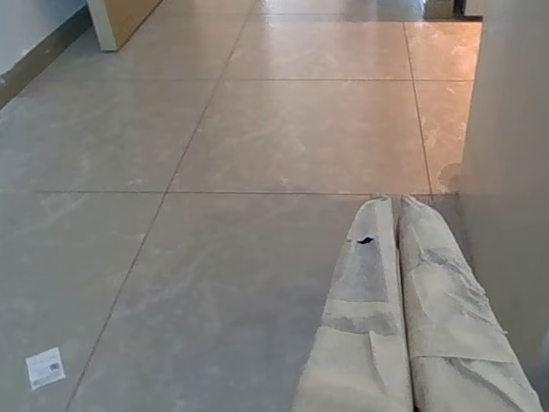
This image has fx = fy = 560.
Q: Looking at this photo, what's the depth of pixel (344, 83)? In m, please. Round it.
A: 1.74 m
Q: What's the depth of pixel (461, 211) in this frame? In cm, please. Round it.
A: 119 cm
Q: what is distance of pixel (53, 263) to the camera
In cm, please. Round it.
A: 116 cm
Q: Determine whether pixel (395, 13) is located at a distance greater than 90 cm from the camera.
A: yep
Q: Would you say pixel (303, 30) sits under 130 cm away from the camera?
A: nope
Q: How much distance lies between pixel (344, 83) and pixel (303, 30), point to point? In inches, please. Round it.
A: 20 in
